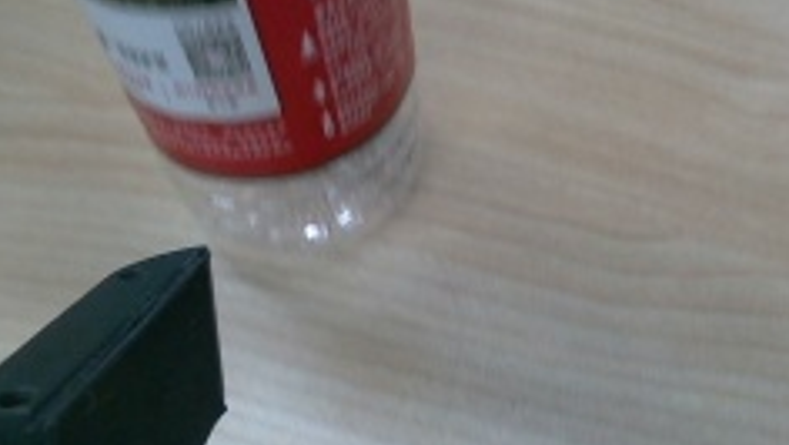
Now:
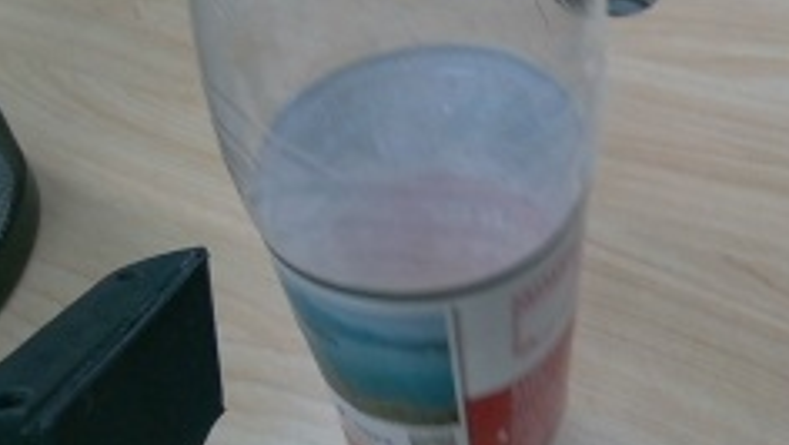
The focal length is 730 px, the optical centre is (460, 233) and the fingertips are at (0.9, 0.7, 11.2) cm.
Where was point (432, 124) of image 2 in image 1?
out of view
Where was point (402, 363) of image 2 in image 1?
out of view
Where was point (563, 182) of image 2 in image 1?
out of view
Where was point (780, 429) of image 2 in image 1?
[673, 133]
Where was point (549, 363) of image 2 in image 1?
out of view
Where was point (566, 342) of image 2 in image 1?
out of view
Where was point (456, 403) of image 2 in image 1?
out of view
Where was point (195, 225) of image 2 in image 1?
out of view
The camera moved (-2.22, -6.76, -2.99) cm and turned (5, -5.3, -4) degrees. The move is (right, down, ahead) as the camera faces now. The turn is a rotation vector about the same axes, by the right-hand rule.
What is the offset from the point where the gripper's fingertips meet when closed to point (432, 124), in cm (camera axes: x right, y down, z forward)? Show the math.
Same point in image 1: out of view, so can't triangulate
Depth by eye ≈ 10.6 cm
Right of the camera = (x − centre x) × depth ÷ focal length = (432 − 460) × 10.6 ÷ 730 = -0.4 cm
Down from the camera = (y − centre y) × depth ÷ focal length = (124 − 233) × 10.6 ÷ 730 = -1.6 cm
Offset = (right, down, depth) − fingertips = (-0.4, -1.6, 10.6) − (0.9, 0.7, 11.2) = (-1.3, -2.3, -0.6) cm
Between the fingers? no
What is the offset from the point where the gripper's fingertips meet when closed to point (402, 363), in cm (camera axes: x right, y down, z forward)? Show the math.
Same point in image 1: out of view, so can't triangulate
Depth by eye ≈ 13.2 cm
Right of the camera = (x − centre x) × depth ÷ focal length = (402 − 460) × 13.2 ÷ 730 = -1.0 cm
Down from the camera = (y − centre y) × depth ÷ focal length = (363 − 233) × 13.2 ÷ 730 = 2.4 cm
Offset = (right, down, depth) − fingertips = (-1.0, 2.4, 13.2) − (0.9, 0.7, 11.2) = (-1.9, 1.7, 2.0) cm
Between the fingers? no
